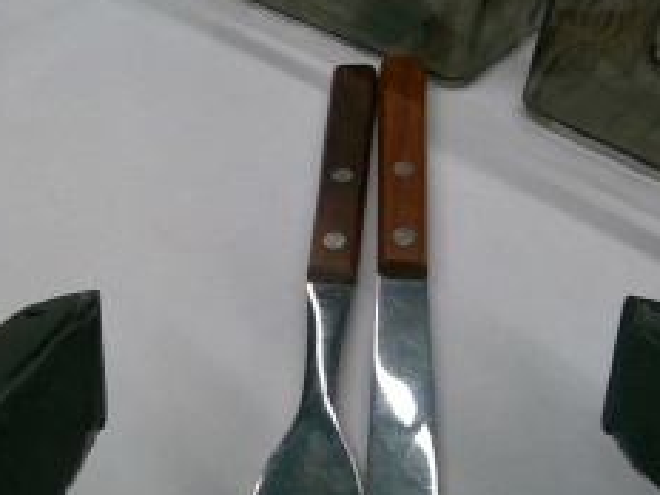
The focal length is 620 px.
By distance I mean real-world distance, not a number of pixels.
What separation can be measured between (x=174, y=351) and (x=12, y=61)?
0.175 meters

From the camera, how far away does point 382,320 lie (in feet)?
0.515

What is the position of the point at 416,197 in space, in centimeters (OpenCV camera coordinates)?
(2.4, -1.4, 17.9)

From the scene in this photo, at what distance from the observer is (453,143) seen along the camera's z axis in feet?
0.686

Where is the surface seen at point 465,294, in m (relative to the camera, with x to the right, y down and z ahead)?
(0.035, 0.013, 0.166)

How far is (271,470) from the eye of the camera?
0.132 m

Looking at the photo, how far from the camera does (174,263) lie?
176 millimetres

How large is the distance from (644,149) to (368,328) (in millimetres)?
103

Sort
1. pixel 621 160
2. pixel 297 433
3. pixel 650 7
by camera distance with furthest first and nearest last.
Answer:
pixel 621 160
pixel 650 7
pixel 297 433

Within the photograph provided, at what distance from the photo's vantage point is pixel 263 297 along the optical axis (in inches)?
6.53

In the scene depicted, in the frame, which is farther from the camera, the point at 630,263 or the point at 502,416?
the point at 630,263

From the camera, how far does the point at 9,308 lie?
165 mm

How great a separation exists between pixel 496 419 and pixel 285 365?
0.166 ft

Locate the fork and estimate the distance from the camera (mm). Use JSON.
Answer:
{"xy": [325, 348], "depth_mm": 152}

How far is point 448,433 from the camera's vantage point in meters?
0.139

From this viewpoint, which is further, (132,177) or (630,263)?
(132,177)

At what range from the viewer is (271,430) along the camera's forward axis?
139 mm

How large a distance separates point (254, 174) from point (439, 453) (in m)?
0.106
